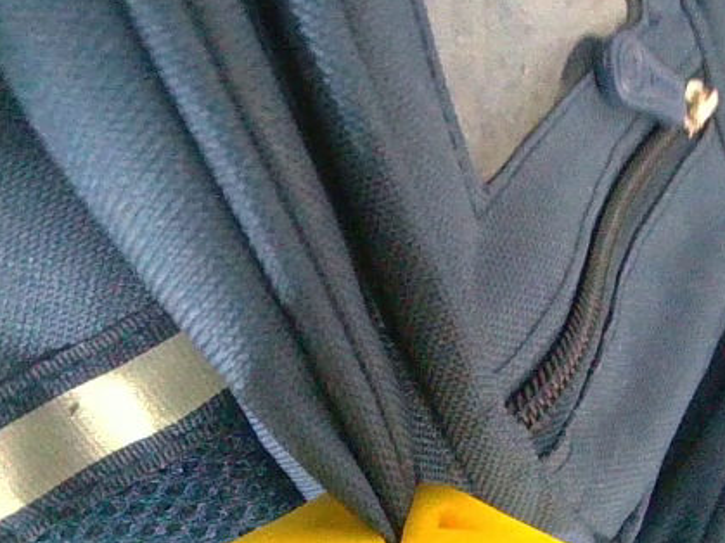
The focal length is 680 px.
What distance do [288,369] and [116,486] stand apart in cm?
4.4

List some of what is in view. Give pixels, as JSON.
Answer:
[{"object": "partly open zipper", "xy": [590, 313]}]

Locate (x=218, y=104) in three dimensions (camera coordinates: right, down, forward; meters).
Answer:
(-0.015, -0.017, 0.070)

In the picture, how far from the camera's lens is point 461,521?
78 mm

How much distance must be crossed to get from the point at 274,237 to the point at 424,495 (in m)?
0.038

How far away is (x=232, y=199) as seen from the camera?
7.2 cm

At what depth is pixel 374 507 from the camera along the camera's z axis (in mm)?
80

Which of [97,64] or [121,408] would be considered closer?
[97,64]

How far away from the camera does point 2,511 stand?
9.6 cm

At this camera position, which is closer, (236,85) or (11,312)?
(236,85)

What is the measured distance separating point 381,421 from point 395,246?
2.3 cm

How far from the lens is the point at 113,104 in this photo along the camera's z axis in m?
0.067

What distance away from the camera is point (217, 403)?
10.3cm

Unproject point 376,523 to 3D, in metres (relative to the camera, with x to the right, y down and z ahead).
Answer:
(0.002, 0.028, 0.076)

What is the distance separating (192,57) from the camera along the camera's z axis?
69 mm

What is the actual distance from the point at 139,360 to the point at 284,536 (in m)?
0.039

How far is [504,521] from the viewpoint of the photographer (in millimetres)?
77
